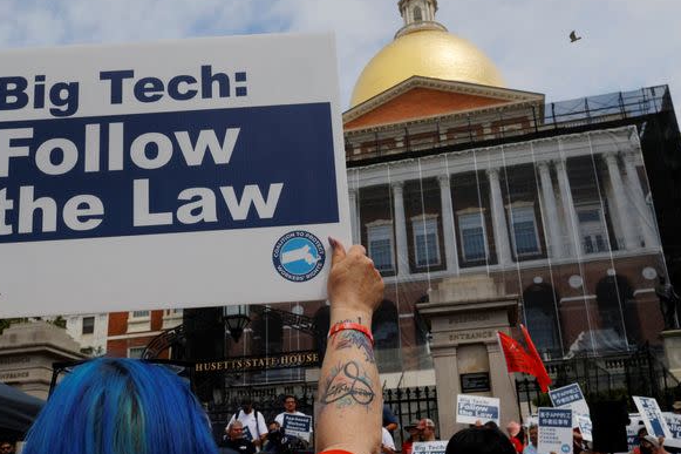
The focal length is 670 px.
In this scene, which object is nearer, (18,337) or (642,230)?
(18,337)

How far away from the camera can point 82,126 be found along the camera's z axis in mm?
2042

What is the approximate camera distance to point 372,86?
51353mm

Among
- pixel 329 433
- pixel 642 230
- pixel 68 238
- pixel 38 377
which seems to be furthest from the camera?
pixel 642 230

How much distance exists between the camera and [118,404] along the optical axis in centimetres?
100

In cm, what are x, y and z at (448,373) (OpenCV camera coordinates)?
(182, 247, 1130)

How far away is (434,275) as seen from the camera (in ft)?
95.5

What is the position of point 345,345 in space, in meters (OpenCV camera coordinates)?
(0.01, 0.26, 1.45)

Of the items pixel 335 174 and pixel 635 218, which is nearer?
pixel 335 174

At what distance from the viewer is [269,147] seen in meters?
2.02

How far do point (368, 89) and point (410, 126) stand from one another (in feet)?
32.3

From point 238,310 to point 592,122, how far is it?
2160 centimetres

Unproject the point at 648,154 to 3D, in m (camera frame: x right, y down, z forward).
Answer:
(14.32, -3.36, 31.78)

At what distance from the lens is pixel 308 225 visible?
1.92 metres

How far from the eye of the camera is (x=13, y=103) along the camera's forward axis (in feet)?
6.76

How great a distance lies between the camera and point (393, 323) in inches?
1291

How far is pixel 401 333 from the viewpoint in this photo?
2709 cm

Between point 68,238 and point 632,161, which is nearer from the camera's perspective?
point 68,238

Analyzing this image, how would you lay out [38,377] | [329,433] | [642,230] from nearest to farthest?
[329,433]
[38,377]
[642,230]

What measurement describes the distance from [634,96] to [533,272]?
953cm

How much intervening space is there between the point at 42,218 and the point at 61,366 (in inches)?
17.3

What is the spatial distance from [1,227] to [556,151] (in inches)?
1160

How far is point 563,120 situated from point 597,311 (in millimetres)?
9489
